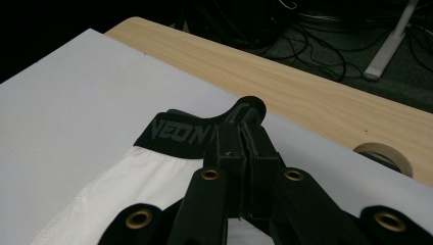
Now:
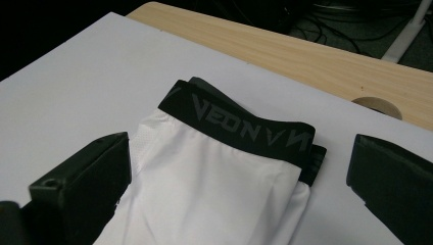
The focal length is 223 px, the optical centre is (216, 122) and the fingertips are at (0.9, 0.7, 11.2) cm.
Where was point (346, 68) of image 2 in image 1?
[347, 107]
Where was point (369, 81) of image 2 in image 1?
[372, 123]
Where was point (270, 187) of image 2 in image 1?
out of view
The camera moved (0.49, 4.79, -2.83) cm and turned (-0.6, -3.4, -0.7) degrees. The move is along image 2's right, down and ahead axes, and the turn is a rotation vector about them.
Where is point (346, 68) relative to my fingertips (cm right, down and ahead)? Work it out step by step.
Same point in image 1: (347, 107)
Lens distortion: small
Without the rotation = (347, 107) rotated by (0.6, 3.4, 0.7) degrees = (366, 106)
Shift in y = 106 - 68 = 38 px
Pixels from centre = 106 - 122 = -16 px
Depth = (focal length × move down - pixels from centre × move ahead) / shift = (223 × 4.79 - (-16) × (-2.83)) / 38 = (1068.17 - 45.28) / 38 = 1022.89 / 38 = 26.9 cm
Right of the camera ≈ 15.9 cm
Down from the camera ≈ -6.5 cm
From the fingertips = (right, down, depth) - fingertips = (15.9, -6.5, 26.9) - (0.9, 0.7, 11.2) = (15.0, -7.2, 15.7) cm
Between the fingers? no
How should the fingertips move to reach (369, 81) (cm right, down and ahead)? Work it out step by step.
Same point in image 1: (372, 123)
Lens distortion: small
Without the rotation = (372, 123) rotated by (0.6, 3.4, 0.7) degrees = (393, 123)
Shift in y = 123 - 81 = 42 px
Pixels from centre = 123 - 122 = 1 px
Depth = (focal length × move down - pixels from centre × move ahead) / shift = (223 × 4.79 - 1 × (-2.83)) / 42 = (1068.17 - (-2.83)) / 42 = 1071 / 42 = 25.5 cm
Right of the camera ≈ 17.7 cm
Down from the camera ≈ -4.8 cm
From the fingertips = (right, down, depth) - fingertips = (17.7, -4.8, 25.5) - (0.9, 0.7, 11.2) = (16.8, -5.5, 14.3) cm
Between the fingers? no
